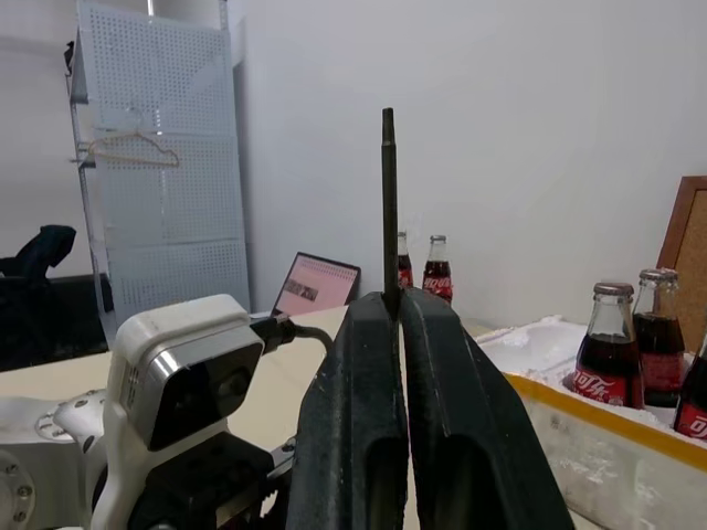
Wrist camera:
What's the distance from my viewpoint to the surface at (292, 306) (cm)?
121.8 centimeters.

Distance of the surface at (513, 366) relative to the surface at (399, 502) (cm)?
40.3 centimeters.

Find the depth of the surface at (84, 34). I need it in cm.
127.4 centimeters.

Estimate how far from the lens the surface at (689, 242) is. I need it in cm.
51.0 centimeters.

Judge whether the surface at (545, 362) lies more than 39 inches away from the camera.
No.

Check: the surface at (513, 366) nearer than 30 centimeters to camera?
No.

